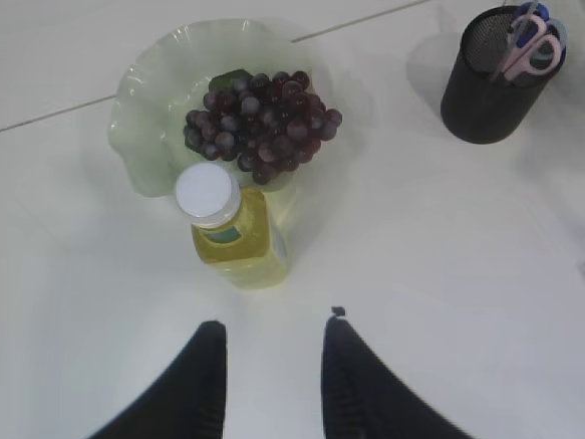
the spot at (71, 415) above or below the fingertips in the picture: Below.
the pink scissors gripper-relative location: 22 cm right, then 5 cm up, then 36 cm forward.
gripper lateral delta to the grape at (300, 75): 3 cm right.
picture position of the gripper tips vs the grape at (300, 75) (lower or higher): Lower.
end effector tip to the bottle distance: 24 cm.
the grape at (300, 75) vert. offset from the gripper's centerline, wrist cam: 4 cm up.
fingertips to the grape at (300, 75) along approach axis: 39 cm.
